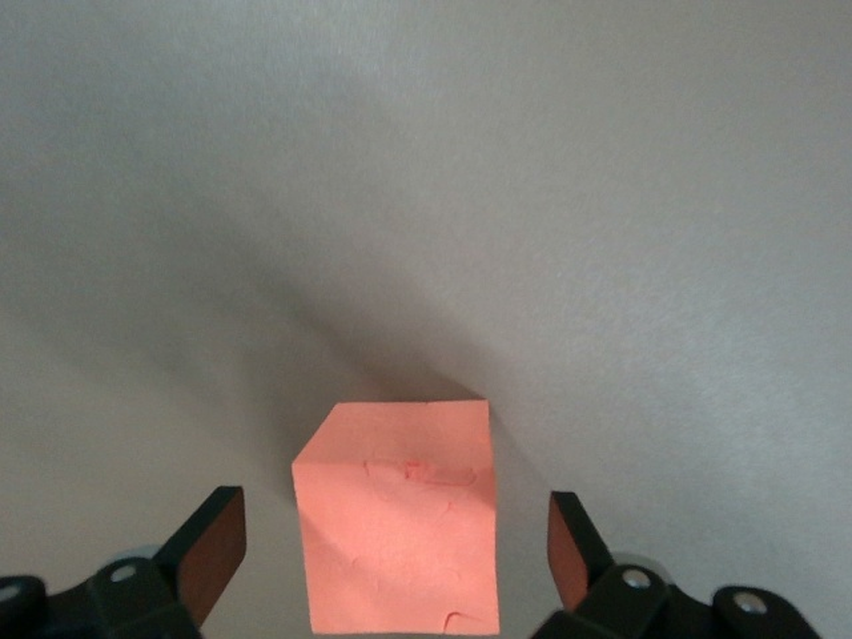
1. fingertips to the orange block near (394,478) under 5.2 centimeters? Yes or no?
yes
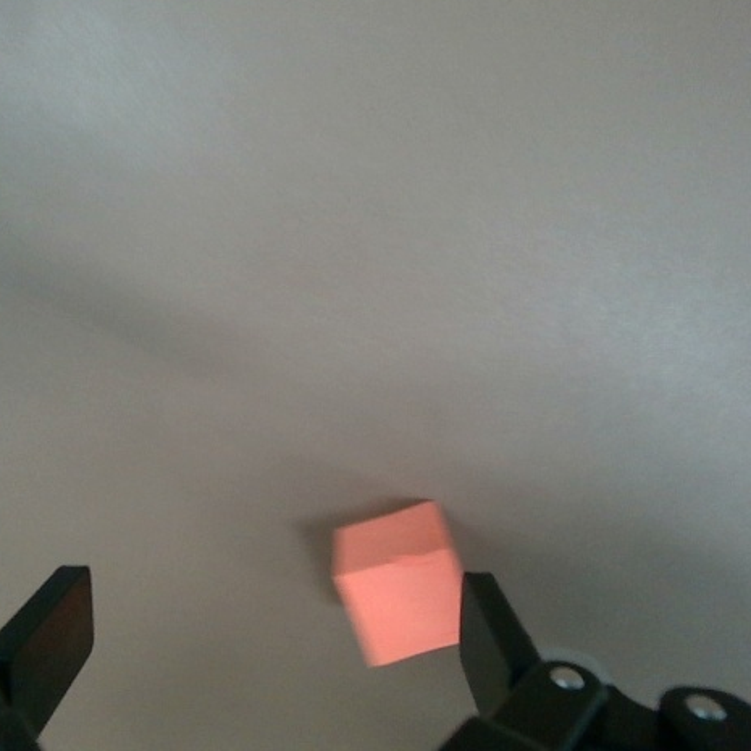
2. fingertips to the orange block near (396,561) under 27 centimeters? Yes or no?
yes
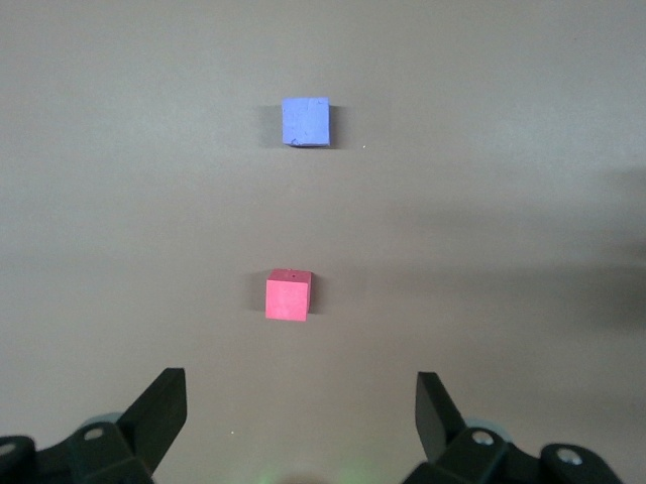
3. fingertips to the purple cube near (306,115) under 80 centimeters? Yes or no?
yes
